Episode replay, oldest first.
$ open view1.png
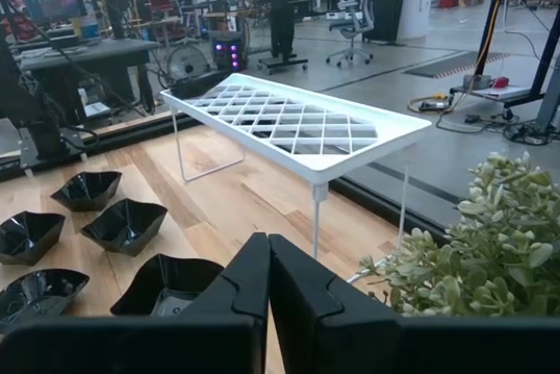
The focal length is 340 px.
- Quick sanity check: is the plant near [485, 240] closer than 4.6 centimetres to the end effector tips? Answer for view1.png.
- No
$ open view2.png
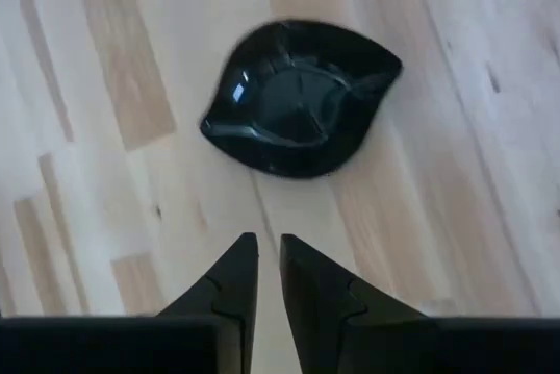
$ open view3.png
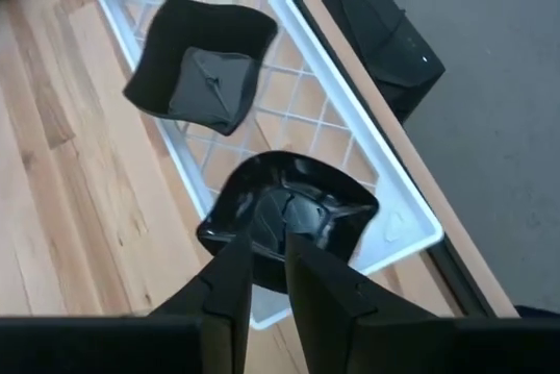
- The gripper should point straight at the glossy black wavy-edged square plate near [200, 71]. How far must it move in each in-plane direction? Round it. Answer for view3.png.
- Left: 4 centimetres / up: 5 centimetres
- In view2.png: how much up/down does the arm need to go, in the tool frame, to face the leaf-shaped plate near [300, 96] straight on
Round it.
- Up: 4 centimetres
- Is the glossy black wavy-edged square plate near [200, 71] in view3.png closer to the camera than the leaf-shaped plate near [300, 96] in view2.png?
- No
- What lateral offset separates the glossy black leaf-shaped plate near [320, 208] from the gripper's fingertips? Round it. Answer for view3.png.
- Right: 4 centimetres
